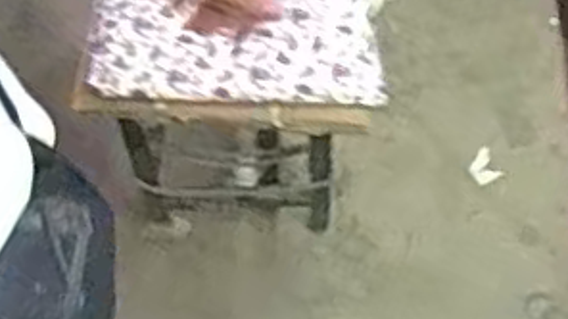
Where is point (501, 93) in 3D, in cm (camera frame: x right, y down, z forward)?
(34.7, -10.6, 170.9)

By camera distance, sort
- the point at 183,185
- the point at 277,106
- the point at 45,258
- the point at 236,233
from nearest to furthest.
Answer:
the point at 45,258 → the point at 277,106 → the point at 183,185 → the point at 236,233

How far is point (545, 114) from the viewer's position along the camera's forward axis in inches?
66.68

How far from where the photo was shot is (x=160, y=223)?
5.220 ft

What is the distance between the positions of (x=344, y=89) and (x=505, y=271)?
533 mm

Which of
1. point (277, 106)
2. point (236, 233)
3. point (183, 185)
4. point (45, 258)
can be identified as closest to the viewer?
point (45, 258)

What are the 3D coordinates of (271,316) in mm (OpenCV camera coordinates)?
(-18, 225, 1565)

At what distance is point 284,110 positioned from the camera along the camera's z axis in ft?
3.86

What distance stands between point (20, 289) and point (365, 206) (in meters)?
1.02

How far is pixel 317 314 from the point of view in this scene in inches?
61.59

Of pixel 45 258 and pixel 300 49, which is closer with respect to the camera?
pixel 45 258

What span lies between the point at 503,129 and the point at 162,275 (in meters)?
0.57

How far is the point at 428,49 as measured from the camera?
5.815 feet

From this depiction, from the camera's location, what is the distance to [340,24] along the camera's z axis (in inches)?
47.78

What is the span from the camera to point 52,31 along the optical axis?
187.6 cm

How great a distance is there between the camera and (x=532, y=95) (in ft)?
5.59

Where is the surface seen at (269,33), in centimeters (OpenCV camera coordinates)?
(-1.6, -14.0, 119.4)

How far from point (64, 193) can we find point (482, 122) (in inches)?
43.43

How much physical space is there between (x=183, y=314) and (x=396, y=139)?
421 mm

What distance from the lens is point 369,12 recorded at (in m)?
1.22

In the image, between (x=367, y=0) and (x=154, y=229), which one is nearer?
(x=367, y=0)

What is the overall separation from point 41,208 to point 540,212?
108.8 cm

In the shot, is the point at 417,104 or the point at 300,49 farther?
the point at 417,104
